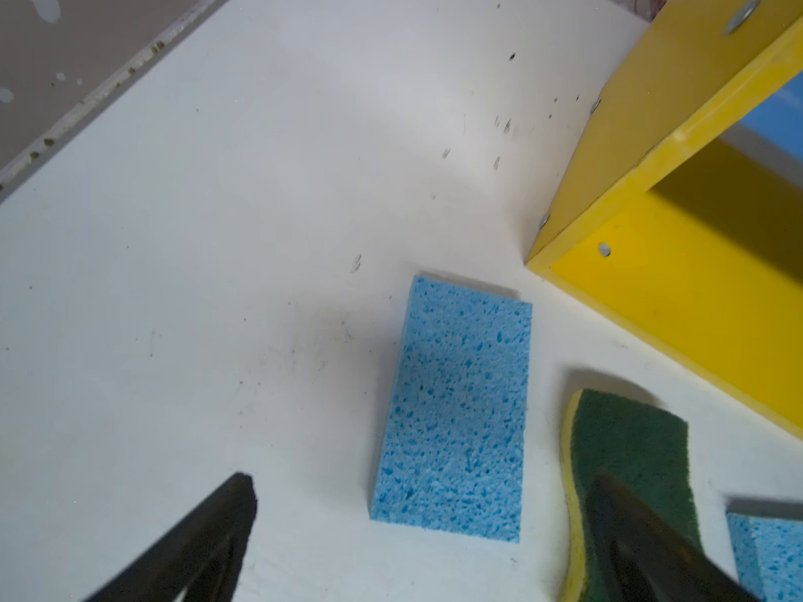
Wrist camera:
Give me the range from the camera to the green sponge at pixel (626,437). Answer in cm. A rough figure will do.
19 centimeters
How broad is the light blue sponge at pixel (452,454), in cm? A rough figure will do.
8 centimeters
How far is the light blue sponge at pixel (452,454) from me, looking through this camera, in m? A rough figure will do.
0.18 meters
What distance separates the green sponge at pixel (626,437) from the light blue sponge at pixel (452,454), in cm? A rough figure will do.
10 centimeters
